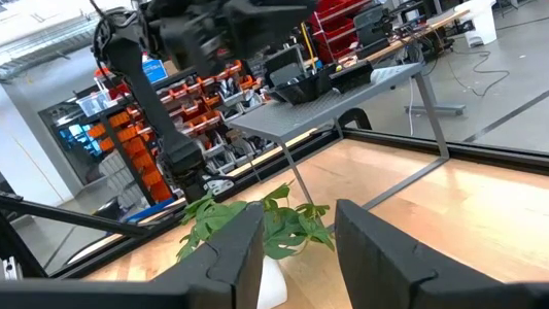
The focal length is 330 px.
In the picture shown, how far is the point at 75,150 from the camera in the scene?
434.3cm

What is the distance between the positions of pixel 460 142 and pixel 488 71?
3529 mm

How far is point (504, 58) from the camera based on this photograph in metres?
3.55

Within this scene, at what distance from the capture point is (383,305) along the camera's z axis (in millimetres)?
72

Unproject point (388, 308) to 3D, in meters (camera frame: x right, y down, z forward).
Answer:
(0.024, 0.032, 0.069)

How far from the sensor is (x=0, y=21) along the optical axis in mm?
3519

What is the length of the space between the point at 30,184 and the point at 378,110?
14.528 feet

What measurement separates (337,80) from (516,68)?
11.518 ft

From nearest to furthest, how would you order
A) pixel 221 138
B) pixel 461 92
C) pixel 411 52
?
1. pixel 221 138
2. pixel 411 52
3. pixel 461 92

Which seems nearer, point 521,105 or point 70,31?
point 521,105

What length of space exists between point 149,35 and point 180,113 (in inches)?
73.40

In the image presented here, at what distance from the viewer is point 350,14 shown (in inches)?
165.89

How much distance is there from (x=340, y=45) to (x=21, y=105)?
4.04m

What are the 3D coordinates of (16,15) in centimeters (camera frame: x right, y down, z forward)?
(-284.7, -153.1, 355.3)

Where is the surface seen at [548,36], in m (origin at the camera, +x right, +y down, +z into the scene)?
(2.918, -1.258, 3.624)

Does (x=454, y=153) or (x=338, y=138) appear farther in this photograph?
(x=338, y=138)

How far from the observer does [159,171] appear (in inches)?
101.62

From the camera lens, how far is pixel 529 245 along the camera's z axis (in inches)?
12.06

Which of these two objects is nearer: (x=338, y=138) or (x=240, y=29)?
(x=240, y=29)

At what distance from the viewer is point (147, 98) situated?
2.207 ft

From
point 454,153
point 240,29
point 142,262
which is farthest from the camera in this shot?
point 142,262

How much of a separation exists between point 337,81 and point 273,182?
30.0 cm

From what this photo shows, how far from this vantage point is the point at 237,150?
7.791 feet
